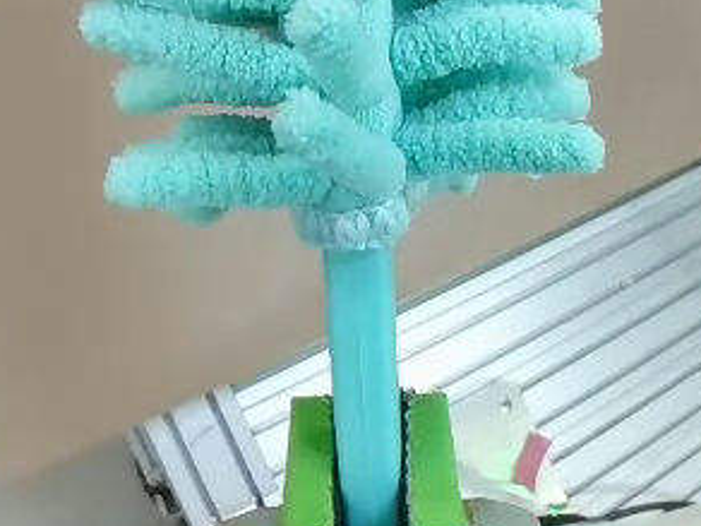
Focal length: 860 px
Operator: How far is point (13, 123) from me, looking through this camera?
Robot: Close to 402 mm.
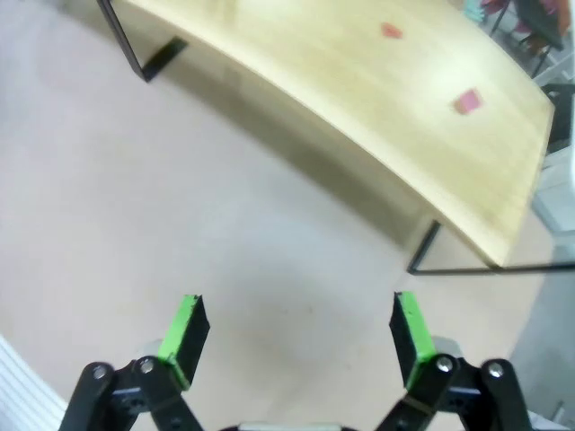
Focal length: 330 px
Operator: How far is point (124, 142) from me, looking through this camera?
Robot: Close to 330 mm.
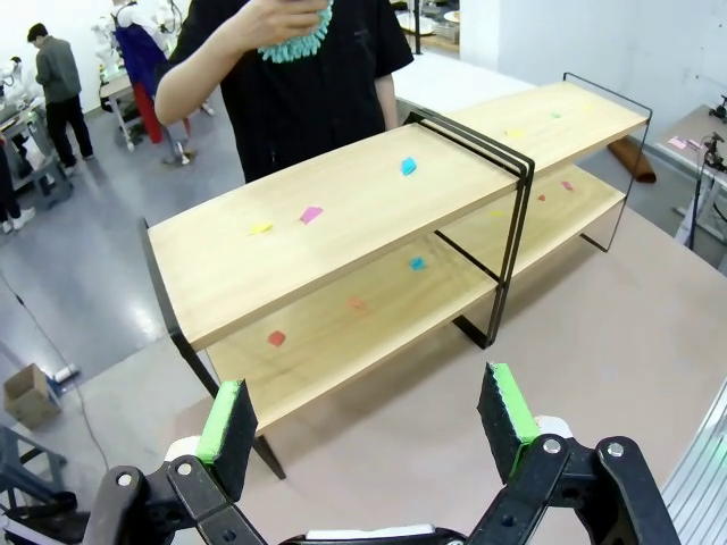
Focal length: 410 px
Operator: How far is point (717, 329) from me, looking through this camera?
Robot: Close to 672 mm.
